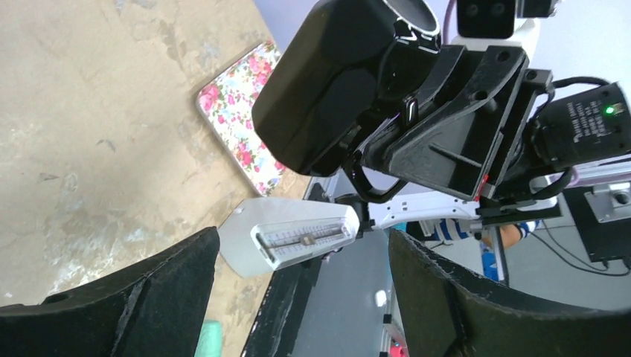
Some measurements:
the mug near <335, 82> depth from viewpoint: 6.3 inches
closer to camera (the spot at pixel <420, 139> vs the spot at pixel <456, 277>): the spot at pixel <456, 277>
estimated depth of the spot at pixel <332, 151>: 7.4 inches
measured distance the mug near <335, 82> to the spot at pixel <258, 282>: 17.8 inches
camera range to the spot at pixel <307, 330>: 24.4 inches
front-most of the spot at pixel <258, 282>, the spot at pixel <471, 24>: the spot at pixel <471, 24>
Euclidean the spot at pixel <420, 139>–the spot at pixel <254, 315>: 17.7 inches
distance camera to the spot at pixel <254, 315>: 20.3 inches
